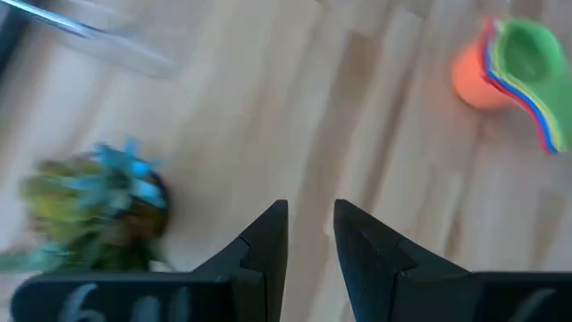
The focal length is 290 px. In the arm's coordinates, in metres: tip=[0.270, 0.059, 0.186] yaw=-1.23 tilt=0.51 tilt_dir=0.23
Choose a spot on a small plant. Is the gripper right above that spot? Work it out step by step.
Small plant: at (89, 206)
Where the gripper would land: (286, 212)
Offset right in the image ≈ -0.138 m
Offset up in the image ≈ 0.005 m
Image right, in the arm's axes = (cos(yaw), sin(yaw)) = (cos(-1.23), sin(-1.23)) = (0.334, -0.942)
Image up, in the arm's axes = (-sin(yaw), cos(yaw)) = (0.942, 0.334)
Move = offset right × image right + offset up × image up = -0.138 × (0.334, -0.942) + 0.005 × (0.942, 0.334) = (-0.041, 0.132) m
Target = tip + move = (0.270, 0.059) + (-0.041, 0.132) = (0.229, 0.191) m
Length of the move = √((-0.041)² + 0.132²) = 0.138 m
Lined up (within 0.02 m)? 0.138 ≥ 0.02, so no
